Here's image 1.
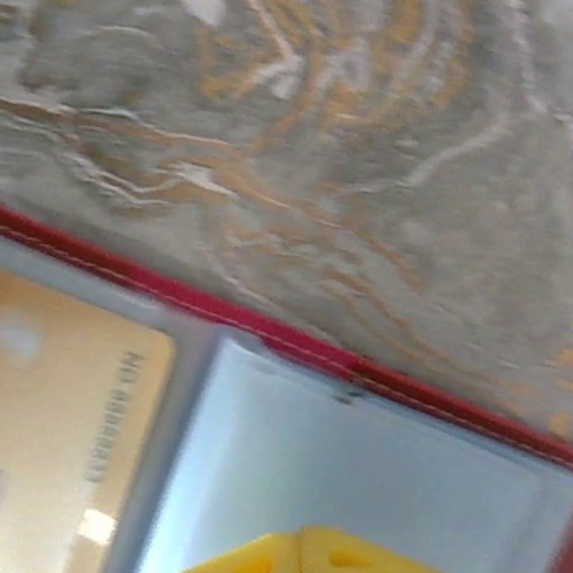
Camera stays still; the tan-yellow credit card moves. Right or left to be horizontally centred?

right

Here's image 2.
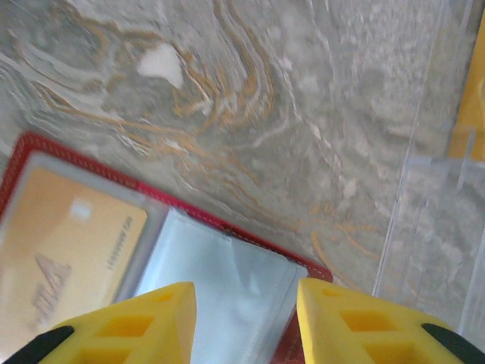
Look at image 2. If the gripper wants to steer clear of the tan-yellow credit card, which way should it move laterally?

right

